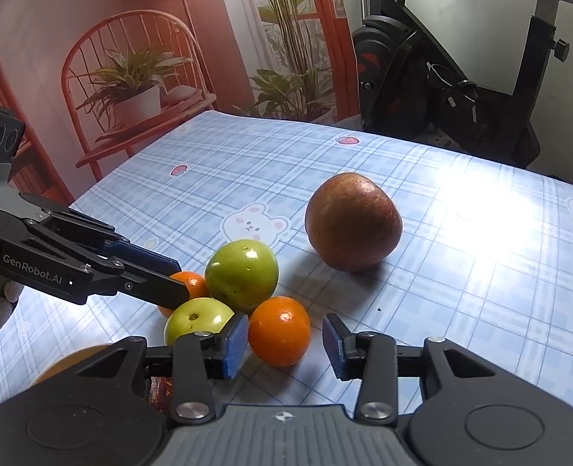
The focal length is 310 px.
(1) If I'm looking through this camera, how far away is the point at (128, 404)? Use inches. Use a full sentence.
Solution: The z-distance from the camera to the point at (128, 404) is 2.1 inches.
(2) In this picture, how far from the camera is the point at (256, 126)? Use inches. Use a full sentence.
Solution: The distance between the lens and the point at (256, 126) is 19.2 inches.
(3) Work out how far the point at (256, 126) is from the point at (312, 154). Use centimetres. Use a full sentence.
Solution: The distance from the point at (256, 126) to the point at (312, 154) is 15.8 centimetres.
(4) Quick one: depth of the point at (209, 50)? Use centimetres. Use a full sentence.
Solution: The distance between the lens and the point at (209, 50) is 80.8 centimetres.
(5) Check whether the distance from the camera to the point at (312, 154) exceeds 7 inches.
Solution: Yes
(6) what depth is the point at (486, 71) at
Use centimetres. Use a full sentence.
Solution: The camera sees the point at (486, 71) at a depth of 90.2 centimetres.
